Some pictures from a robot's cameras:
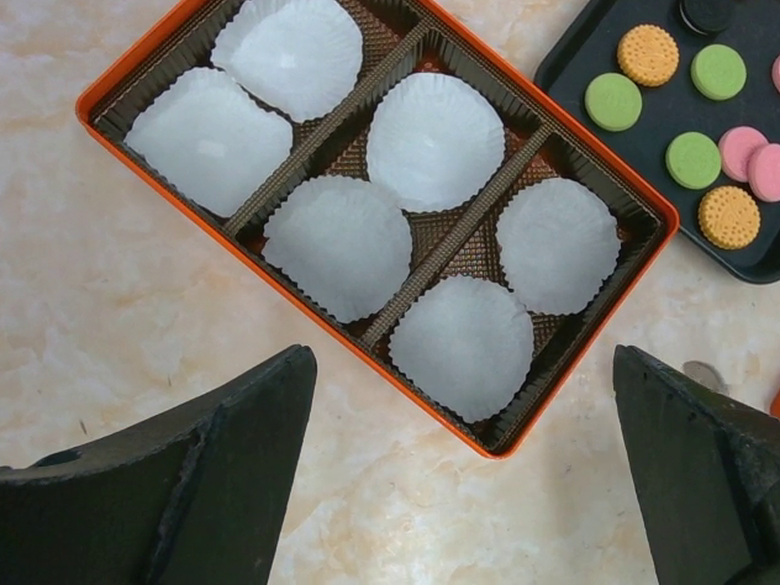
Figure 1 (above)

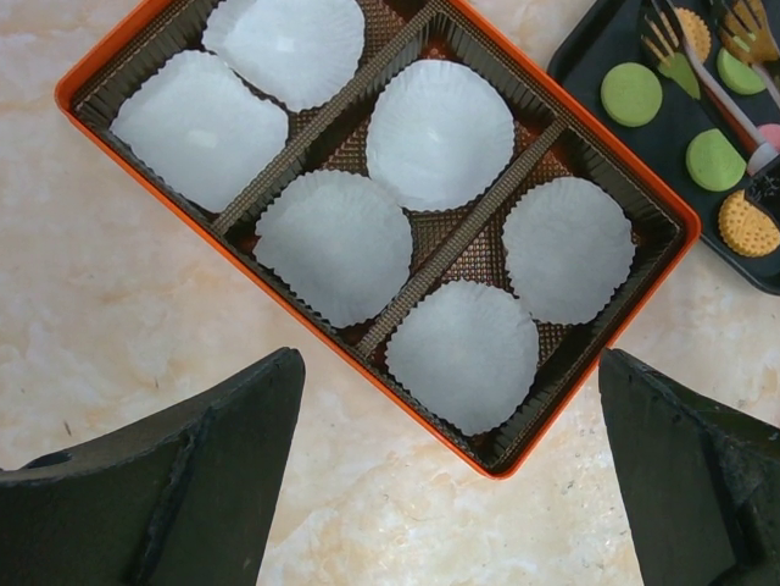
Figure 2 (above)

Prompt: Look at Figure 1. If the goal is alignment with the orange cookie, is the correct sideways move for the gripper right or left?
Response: right

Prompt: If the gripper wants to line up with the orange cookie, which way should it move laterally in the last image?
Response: right

